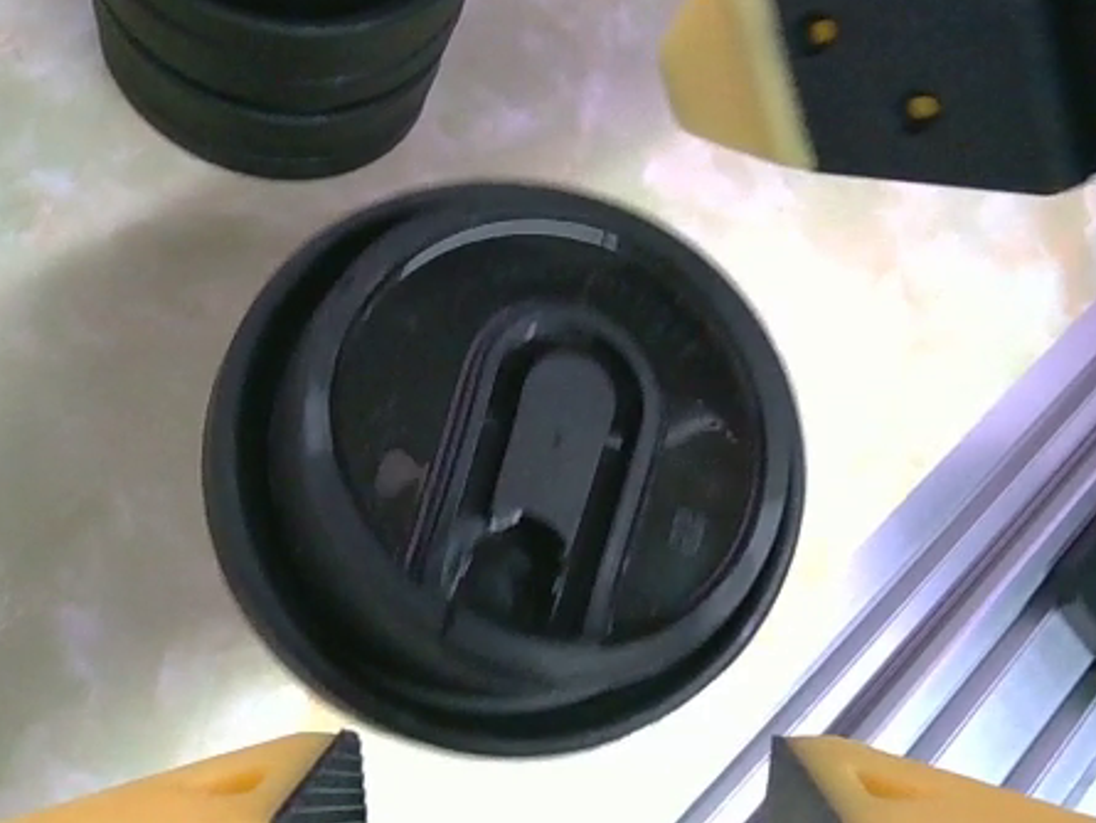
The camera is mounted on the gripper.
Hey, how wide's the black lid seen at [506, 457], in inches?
~3.5 in
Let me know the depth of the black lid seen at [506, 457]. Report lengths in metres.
~0.136 m
